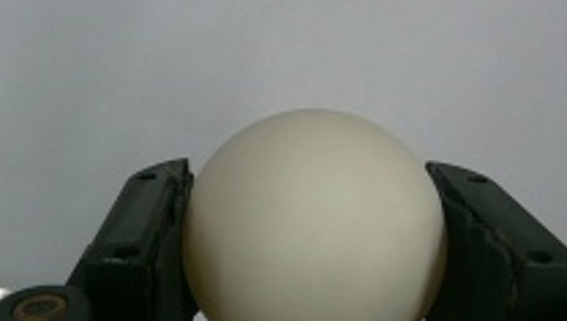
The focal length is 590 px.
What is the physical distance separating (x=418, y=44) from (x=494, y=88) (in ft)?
0.120

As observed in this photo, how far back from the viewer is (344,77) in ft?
0.813

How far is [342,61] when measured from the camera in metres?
0.249

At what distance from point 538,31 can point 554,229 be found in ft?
0.275

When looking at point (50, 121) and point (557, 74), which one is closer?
point (50, 121)

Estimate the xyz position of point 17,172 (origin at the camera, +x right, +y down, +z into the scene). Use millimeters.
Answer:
(-106, 5, 231)

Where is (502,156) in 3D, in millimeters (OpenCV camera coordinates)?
(90, -1, 248)

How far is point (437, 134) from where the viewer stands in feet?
0.812

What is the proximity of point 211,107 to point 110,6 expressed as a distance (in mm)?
60

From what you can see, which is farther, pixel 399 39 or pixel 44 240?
pixel 399 39

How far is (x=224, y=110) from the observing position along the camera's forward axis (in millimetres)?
242

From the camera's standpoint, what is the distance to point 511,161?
0.248 m

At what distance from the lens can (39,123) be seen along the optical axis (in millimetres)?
235

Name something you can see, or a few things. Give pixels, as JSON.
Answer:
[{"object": "white ball", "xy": [314, 240]}]

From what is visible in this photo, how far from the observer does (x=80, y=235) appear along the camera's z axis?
22.9 centimetres

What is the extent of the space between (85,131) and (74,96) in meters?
0.015

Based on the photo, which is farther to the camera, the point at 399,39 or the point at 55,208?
the point at 399,39

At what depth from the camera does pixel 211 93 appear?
242mm
